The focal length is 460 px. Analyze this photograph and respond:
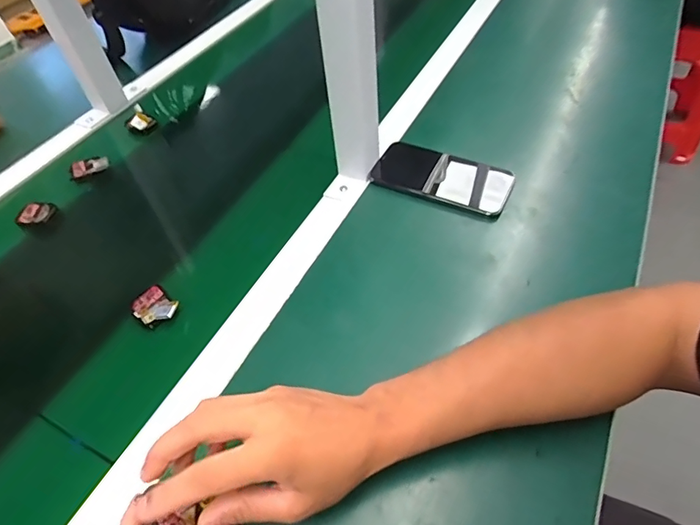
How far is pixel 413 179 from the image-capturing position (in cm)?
53.1

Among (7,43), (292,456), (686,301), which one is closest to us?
(292,456)

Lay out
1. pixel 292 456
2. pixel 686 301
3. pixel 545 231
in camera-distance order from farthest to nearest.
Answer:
pixel 545 231, pixel 686 301, pixel 292 456

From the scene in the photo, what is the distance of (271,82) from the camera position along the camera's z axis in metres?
0.907

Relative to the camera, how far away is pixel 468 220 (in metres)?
0.500

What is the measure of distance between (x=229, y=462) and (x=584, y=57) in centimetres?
75.4

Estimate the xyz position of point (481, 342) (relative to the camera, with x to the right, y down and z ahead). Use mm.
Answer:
(99, 60, 348)

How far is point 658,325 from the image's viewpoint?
312 millimetres

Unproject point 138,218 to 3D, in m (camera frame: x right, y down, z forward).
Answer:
(-0.389, -0.082, 0.844)

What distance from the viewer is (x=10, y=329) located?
2.476 ft

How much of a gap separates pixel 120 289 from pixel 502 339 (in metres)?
0.744

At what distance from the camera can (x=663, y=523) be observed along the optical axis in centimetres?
51.0

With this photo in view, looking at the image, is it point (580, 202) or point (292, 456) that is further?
point (580, 202)

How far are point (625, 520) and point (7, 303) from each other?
0.935 metres

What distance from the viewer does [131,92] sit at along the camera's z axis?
2.440 ft

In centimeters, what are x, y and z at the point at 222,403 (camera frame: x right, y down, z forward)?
(-8.0, 8.8, 28.6)

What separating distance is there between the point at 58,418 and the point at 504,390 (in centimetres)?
37.7

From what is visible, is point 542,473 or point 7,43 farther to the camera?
point 7,43

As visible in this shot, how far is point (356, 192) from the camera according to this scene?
0.548 meters

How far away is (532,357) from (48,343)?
803mm

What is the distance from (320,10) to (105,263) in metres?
0.632

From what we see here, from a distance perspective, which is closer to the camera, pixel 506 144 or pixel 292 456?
pixel 292 456

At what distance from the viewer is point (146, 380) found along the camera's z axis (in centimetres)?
44.4
